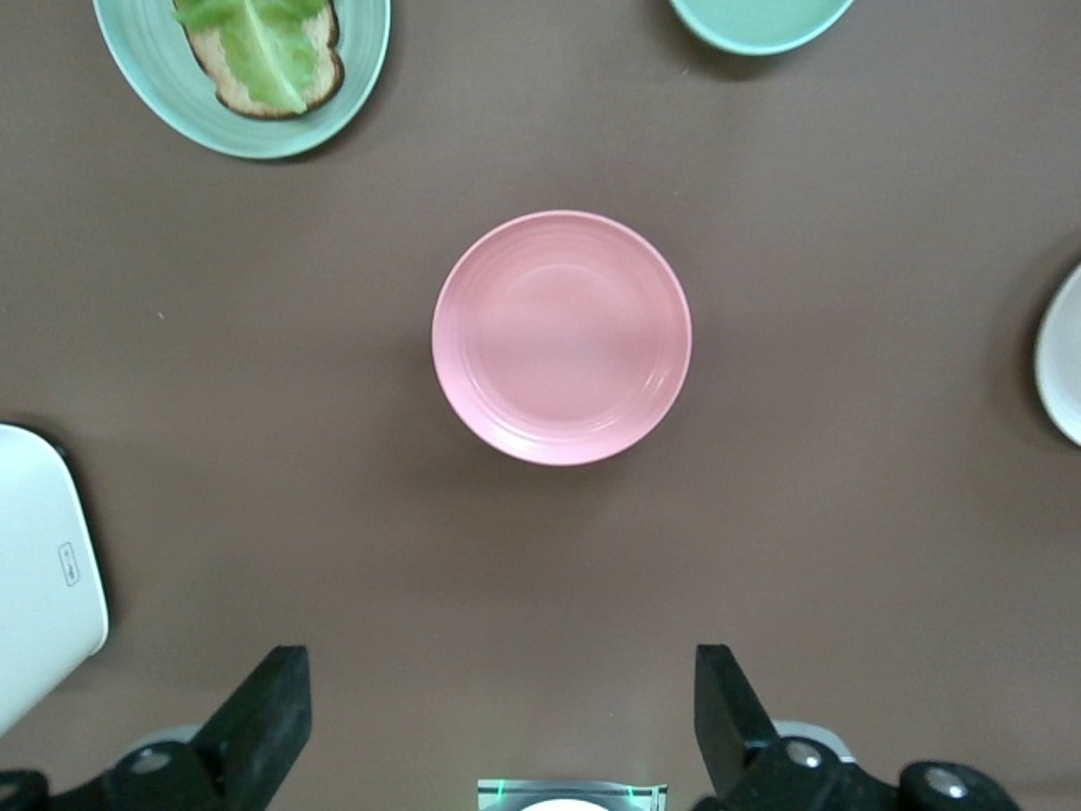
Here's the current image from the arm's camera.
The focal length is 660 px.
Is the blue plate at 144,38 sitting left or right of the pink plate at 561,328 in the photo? Left
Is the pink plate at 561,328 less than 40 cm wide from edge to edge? Yes
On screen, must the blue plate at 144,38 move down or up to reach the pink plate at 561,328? Down
